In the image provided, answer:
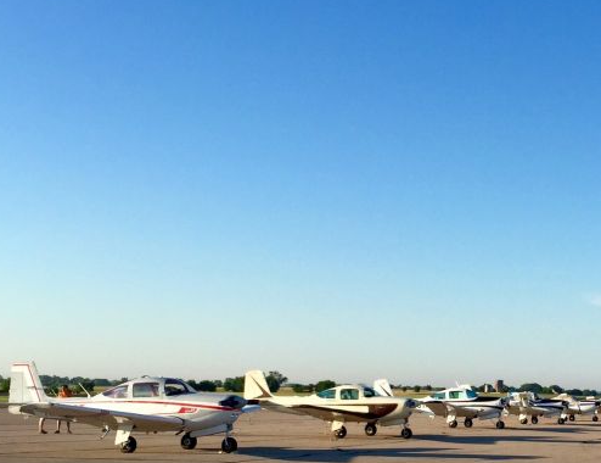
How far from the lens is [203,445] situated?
24.8 metres

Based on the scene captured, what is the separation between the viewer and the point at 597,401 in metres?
64.1

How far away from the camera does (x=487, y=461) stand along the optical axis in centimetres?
2067

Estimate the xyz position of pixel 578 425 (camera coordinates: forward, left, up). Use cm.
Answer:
(4815, -1636, -1143)

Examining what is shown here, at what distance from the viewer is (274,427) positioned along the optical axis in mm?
41398

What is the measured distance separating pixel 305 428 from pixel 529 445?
584 inches

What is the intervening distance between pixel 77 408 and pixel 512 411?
105 feet

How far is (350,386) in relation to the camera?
31642 mm

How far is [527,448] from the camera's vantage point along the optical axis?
84.7ft

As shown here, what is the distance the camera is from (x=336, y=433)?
101 ft

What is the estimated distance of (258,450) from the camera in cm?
2330

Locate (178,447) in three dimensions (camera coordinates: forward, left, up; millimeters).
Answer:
(23792, 3536, -6252)

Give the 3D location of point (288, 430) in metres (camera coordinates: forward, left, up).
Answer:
(37.10, 0.52, -8.99)

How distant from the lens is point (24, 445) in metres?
24.3

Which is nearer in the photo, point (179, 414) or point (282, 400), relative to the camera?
point (179, 414)

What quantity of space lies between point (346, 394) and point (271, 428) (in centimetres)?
948

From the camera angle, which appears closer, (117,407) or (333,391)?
(117,407)

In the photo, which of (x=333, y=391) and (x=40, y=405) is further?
(x=333, y=391)

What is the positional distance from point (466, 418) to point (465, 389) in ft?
4.79

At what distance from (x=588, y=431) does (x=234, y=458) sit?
25.8m

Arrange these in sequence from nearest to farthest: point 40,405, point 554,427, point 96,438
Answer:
point 40,405, point 96,438, point 554,427

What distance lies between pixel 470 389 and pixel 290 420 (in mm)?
14698

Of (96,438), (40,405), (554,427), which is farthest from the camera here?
(554,427)
